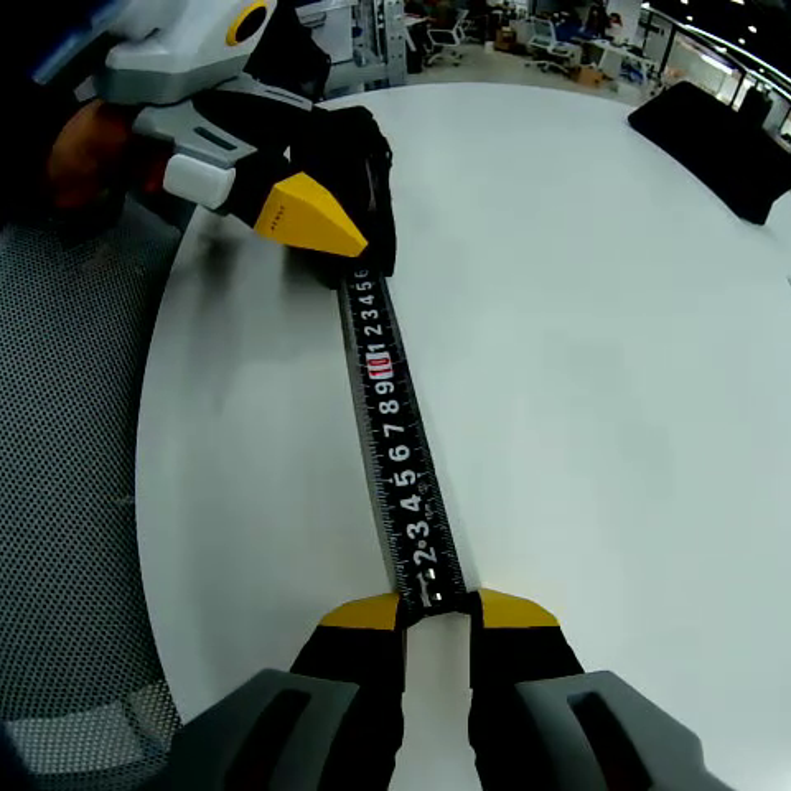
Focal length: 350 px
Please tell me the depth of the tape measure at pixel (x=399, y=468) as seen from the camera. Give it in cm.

13.0cm

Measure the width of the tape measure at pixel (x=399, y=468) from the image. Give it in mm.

26mm

